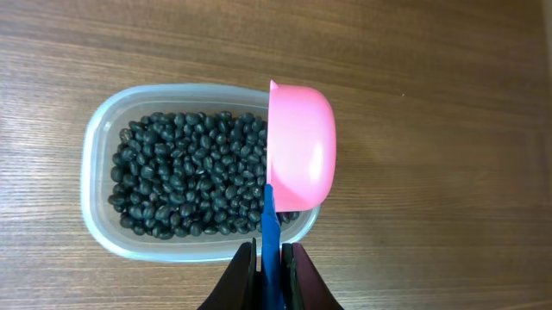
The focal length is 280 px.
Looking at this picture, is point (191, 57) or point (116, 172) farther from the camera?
point (191, 57)

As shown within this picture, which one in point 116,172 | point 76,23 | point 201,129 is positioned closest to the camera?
point 116,172

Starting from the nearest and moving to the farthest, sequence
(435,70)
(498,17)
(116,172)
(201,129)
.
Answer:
(116,172) → (201,129) → (435,70) → (498,17)

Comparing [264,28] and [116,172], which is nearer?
[116,172]

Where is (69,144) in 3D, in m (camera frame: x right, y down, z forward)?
(-0.173, -0.009, 0.235)

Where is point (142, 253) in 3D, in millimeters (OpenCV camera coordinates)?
(-82, 63, 176)

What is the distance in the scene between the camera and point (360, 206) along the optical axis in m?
0.299

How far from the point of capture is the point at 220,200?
213mm

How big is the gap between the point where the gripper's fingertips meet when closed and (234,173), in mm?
132

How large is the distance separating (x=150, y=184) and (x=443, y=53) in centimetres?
37.4

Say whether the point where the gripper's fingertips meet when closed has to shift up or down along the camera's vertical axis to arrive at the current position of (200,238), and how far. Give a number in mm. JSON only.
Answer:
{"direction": "down", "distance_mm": 27}

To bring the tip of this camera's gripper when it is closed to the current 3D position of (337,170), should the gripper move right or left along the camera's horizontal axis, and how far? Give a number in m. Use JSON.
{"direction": "right", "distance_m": 0.068}

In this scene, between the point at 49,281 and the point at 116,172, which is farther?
the point at 49,281

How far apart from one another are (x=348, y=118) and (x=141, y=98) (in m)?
0.209

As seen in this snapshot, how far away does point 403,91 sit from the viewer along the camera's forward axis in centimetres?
33.0

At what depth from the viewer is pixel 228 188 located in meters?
0.218

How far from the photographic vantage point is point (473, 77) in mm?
362

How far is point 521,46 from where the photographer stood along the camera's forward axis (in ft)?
1.287

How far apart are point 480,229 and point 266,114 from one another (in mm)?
309

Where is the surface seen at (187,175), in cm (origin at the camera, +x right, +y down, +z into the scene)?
(-6.5, 1.6, 21.3)

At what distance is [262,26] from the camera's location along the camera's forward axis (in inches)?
11.51

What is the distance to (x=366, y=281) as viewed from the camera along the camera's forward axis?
0.956ft

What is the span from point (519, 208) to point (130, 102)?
0.460 m

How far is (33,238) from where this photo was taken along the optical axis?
0.726 feet

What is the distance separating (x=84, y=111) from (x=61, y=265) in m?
0.129

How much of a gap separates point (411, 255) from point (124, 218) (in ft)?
0.951

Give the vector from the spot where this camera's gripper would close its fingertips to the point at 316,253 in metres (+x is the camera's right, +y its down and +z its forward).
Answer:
(0.044, 0.065, 0.186)
